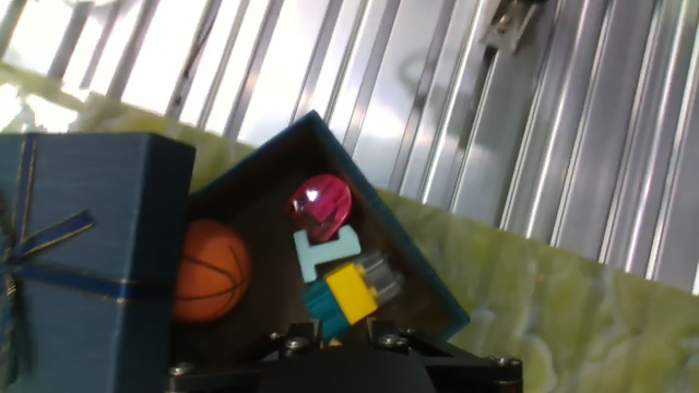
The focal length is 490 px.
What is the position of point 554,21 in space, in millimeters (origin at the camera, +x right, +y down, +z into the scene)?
(153, -129, 376)

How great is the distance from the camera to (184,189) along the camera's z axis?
0.245 metres

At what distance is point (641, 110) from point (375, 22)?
21.2cm

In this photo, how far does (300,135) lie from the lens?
0.288m

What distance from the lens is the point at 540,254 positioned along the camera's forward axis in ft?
1.145

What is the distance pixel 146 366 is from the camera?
0.758 ft

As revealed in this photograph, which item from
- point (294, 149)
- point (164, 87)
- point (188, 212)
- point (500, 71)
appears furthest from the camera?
point (500, 71)

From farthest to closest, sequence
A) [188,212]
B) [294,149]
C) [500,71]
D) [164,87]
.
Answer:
[500,71] → [164,87] → [294,149] → [188,212]

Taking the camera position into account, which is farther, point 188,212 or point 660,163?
point 660,163

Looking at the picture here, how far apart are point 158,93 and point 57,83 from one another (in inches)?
2.49

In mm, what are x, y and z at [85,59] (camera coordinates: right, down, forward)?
(-176, -87, 328)

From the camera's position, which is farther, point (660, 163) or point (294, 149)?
point (660, 163)

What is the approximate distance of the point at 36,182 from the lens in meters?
0.248

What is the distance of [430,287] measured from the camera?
276mm

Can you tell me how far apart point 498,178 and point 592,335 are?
127 millimetres

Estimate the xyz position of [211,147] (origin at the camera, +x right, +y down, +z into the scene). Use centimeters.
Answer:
(-9.4, -2.9, 32.8)

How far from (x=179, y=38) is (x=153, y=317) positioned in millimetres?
196

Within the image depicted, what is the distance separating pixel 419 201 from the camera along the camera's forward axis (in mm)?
345

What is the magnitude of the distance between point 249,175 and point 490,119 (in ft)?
0.593

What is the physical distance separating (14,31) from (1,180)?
0.127 metres

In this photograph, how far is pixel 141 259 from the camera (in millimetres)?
224

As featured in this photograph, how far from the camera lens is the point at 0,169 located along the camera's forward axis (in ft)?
0.846
